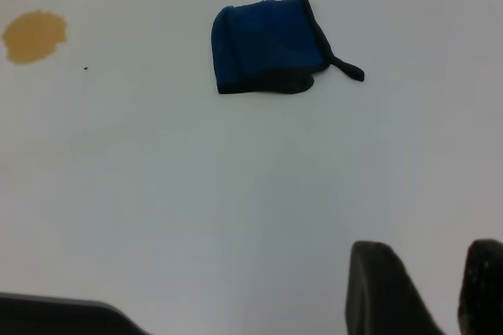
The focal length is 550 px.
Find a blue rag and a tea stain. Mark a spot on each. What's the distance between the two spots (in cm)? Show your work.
Blue rag: at (272, 46), depth ≈ 59.6 cm
Tea stain: at (35, 37), depth ≈ 62.2 cm
Difference across the image ≈ 26.3 cm
Depth difference = 62.2 − 59.6 = 2.6 cm
Distance = √(difference across the image² + depth difference²) = √(26.3² + 2.6²) = 26.4 cm
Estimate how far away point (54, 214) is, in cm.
50.7
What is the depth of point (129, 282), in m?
0.473
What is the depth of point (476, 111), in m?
0.567
